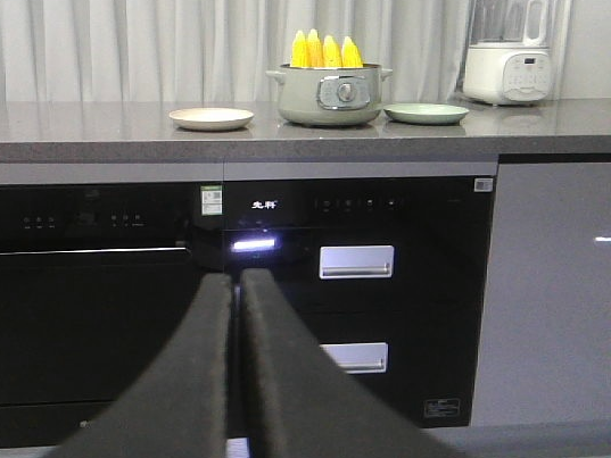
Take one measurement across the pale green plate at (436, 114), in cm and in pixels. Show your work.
Physical size ≈ 17.7 cm
Edge pixels: (385, 113), (465, 115)
Size in the image = √((465 - 385)² + (115 - 113)²) = 80 px
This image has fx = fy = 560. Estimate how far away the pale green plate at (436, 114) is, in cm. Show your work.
Distance from the camera = focal length × physical size / size in the image = 560 × 17.7 / 80 = 123.9 cm
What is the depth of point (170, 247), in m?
1.172
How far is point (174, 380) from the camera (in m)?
0.076
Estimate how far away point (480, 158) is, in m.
1.190
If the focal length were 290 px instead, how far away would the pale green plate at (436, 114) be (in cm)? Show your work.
Distance from the camera = focal length × physical size / size in the image = 290 × 17.7 / 80 = 64.2 cm
